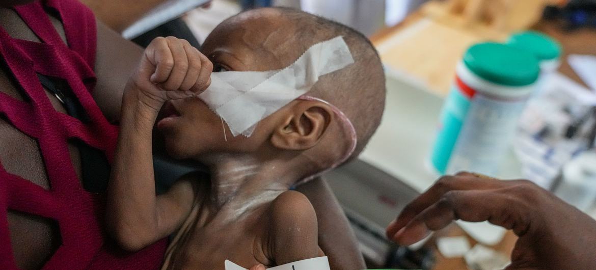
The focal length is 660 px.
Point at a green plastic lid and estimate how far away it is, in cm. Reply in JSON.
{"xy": [502, 64], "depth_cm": 69.8}
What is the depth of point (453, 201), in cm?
52.4
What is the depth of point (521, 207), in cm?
49.4
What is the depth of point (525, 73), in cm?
68.2
